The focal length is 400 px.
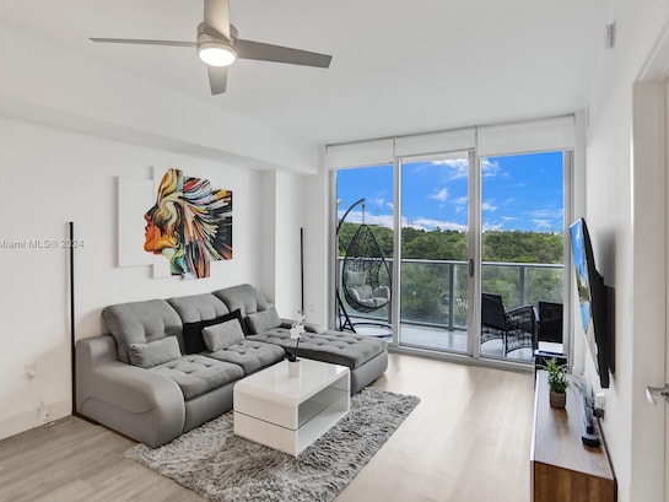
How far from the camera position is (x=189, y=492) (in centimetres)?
226

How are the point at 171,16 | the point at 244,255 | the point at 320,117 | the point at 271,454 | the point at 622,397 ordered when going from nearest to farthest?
the point at 622,397, the point at 171,16, the point at 271,454, the point at 320,117, the point at 244,255

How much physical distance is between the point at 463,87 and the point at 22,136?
137 inches

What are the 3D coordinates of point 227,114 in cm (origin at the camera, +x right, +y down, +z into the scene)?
(-108, -138, 399)

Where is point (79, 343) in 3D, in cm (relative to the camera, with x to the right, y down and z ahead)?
(-206, 74, 316)

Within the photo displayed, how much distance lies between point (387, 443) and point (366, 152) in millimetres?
3549

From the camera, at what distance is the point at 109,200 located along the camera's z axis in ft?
11.4

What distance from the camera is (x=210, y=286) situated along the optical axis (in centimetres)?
452

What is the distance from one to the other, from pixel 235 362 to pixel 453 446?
1826mm

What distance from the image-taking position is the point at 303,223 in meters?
5.67

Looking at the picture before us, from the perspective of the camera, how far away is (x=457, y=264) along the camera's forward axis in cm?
493

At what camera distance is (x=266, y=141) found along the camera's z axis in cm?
451

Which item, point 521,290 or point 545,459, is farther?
point 521,290

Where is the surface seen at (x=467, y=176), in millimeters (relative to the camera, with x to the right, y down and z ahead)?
(1550, -883, 4769)

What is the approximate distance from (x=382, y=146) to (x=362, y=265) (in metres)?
1.59

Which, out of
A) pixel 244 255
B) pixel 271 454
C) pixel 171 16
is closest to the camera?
pixel 171 16

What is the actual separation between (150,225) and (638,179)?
3.68 metres

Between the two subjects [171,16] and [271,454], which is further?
[271,454]

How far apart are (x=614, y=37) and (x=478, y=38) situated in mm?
752

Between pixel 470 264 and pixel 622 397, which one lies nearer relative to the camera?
pixel 622 397

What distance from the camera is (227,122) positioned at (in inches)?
157

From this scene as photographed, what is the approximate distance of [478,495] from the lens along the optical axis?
233 cm

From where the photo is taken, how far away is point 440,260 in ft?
16.5
